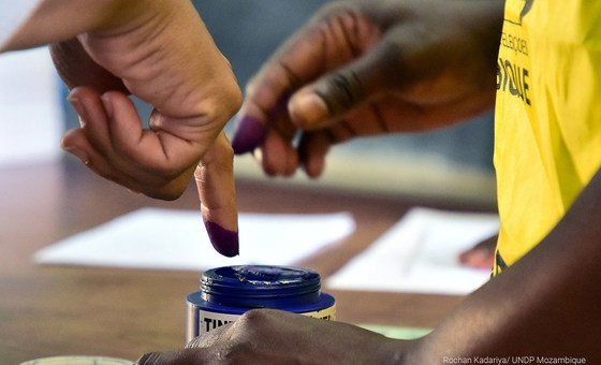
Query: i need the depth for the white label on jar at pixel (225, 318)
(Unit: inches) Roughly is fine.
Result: 28 inches
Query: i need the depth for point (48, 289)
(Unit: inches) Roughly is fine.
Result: 41 inches
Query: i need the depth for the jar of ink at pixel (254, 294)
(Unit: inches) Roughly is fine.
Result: 28 inches
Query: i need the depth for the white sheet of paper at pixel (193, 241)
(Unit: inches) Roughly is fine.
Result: 48 inches
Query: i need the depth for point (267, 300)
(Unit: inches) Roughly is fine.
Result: 28 inches
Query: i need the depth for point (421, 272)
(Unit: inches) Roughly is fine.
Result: 43 inches
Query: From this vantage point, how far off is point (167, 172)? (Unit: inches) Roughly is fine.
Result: 29 inches
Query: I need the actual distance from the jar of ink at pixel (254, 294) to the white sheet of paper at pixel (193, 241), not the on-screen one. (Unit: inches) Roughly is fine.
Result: 20 inches
